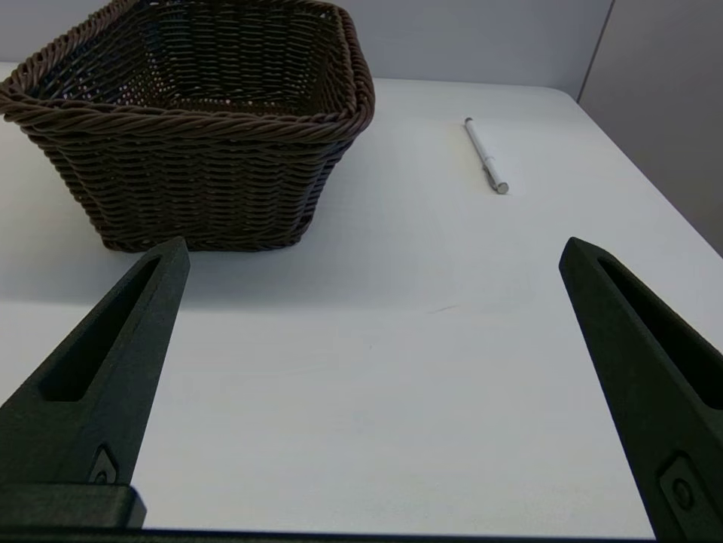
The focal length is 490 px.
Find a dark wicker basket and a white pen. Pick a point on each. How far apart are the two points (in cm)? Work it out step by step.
Dark wicker basket: at (134, 114), depth: about 24.2 cm
White pen: at (498, 185), depth: about 41.1 cm
Gap across the image: about 24.1 cm
Depth gap = 41.1 - 24.2 = 16.9 cm
Total distance = sqrt(gap across the image^2 + depth gap^2) = sqrt(24.1^2 + 16.9^2) = 29.4 cm
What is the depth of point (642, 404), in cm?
8.7
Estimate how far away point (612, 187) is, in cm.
42.4
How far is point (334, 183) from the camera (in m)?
0.412
